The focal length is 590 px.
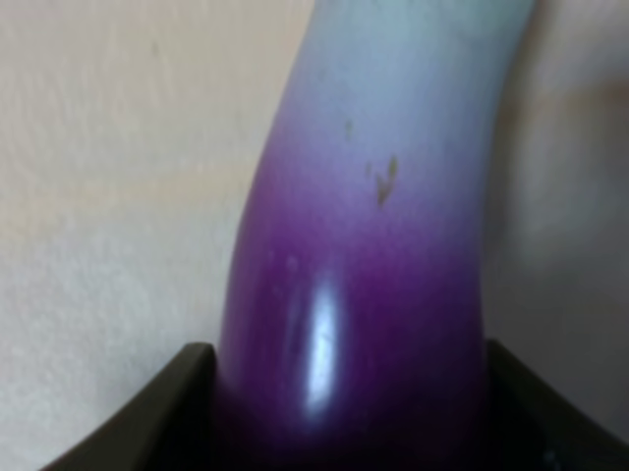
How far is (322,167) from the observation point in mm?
84

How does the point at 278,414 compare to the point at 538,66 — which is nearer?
the point at 278,414

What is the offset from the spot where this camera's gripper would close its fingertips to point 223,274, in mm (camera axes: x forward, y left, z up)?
(7, 25, 22)

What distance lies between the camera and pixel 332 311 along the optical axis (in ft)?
0.263

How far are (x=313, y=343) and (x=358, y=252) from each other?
0.014 metres

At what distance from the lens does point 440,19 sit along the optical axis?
8.6 cm

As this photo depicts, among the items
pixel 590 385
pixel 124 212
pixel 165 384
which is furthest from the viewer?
pixel 590 385

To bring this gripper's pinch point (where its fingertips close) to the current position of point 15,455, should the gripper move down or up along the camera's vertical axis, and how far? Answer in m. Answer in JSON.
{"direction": "down", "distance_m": 0.022}

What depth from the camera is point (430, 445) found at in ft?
0.269

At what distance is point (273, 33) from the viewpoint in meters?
0.113

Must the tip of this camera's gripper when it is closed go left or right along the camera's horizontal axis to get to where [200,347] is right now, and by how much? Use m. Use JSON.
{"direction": "left", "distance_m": 0.027}

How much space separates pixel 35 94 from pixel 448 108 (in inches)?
3.13

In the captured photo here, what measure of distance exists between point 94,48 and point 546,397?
0.331 feet

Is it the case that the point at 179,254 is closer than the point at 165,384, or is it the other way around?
the point at 165,384

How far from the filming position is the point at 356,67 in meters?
0.085

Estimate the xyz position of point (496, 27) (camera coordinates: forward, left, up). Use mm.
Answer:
(92, -27, 32)

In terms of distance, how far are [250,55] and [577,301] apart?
91 millimetres

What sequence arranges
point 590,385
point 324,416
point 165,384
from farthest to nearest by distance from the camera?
point 590,385, point 165,384, point 324,416

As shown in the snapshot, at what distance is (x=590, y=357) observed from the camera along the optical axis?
0.143m

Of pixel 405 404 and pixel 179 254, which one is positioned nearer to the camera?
pixel 405 404

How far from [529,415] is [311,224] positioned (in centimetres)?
4.4

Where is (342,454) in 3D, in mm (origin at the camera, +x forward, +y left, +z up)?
(79, -3, -28)

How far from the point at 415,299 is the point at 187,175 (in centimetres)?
6.1

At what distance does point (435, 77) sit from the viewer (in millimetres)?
86

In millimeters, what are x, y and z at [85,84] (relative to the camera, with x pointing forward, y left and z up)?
(116, 45, 30)

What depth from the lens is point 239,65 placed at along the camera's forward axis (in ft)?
0.378

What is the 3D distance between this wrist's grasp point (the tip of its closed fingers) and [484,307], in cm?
4.0
